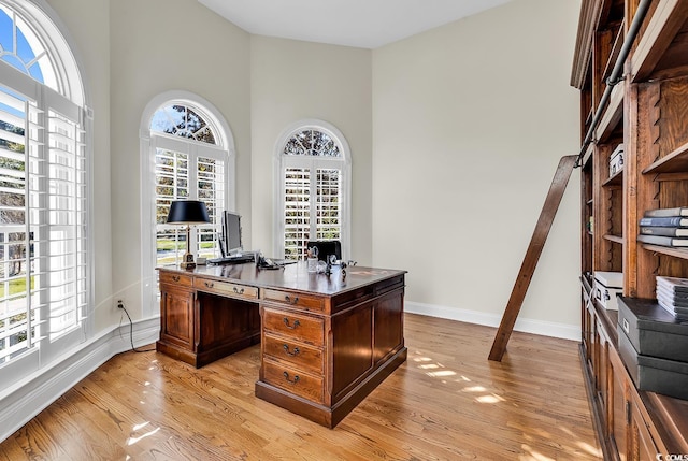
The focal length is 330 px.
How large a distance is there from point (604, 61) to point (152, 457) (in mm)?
3649

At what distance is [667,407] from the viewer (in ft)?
3.01

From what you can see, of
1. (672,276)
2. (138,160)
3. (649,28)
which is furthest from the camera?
(138,160)

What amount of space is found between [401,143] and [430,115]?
1.75 ft

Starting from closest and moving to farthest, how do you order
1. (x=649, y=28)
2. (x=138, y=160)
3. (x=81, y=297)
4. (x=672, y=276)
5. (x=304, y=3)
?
(x=649, y=28) < (x=672, y=276) < (x=81, y=297) < (x=138, y=160) < (x=304, y=3)

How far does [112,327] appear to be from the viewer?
3.15 metres

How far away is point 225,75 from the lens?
4258 millimetres

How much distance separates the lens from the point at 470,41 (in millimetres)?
4180

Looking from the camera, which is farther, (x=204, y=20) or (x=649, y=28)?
(x=204, y=20)

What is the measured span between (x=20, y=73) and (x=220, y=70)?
93.2 inches

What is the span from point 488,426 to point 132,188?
365 cm

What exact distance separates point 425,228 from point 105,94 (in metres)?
3.83

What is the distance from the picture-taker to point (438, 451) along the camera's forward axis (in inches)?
72.7

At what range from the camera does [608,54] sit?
2.19 m

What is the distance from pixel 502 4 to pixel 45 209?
16.3 feet

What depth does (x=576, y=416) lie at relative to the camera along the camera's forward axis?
2156 millimetres

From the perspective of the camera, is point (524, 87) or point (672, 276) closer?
point (672, 276)

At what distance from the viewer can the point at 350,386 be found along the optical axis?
7.52 ft

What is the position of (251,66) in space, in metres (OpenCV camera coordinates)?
(-1.29, -2.27, 4.59)

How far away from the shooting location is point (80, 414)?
87.1 inches

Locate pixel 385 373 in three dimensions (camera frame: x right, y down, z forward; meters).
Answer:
(0.34, 1.16, 2.69)

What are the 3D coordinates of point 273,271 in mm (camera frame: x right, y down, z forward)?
(-618, 359, 2916)

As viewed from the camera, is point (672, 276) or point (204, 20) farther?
point (204, 20)
